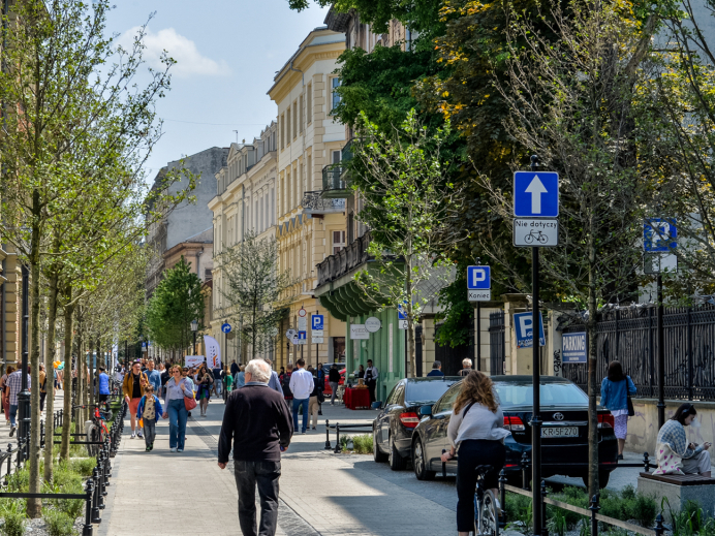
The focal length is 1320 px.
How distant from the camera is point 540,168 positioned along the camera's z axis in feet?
60.6

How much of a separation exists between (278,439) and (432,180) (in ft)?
53.8

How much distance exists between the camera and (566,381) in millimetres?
18211

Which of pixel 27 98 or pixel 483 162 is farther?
pixel 483 162

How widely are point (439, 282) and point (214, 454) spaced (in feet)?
59.2

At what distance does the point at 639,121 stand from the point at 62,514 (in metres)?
6.28

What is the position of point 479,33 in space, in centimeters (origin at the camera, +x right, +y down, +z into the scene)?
(226, -432, 2440)

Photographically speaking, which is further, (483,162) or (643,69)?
(483,162)

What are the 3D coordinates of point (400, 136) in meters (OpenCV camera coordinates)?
(0.97, -2.98, 30.04)

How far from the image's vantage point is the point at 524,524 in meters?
12.7

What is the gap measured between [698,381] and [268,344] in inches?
1931

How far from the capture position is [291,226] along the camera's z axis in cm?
7204

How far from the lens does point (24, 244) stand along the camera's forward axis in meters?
14.4

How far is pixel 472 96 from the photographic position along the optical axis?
2469 centimetres

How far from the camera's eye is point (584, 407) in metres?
17.2

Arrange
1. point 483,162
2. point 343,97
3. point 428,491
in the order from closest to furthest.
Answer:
1. point 428,491
2. point 483,162
3. point 343,97

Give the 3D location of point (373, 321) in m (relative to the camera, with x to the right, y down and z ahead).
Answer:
(0.49, 1.65, 40.58)

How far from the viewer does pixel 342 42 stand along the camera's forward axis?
210ft

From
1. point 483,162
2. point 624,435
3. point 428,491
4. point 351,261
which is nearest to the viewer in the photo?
point 428,491

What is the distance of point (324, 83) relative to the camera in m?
66.0

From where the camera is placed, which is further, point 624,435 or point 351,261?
point 351,261

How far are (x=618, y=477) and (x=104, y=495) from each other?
25.8 feet

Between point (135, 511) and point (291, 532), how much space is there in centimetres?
229
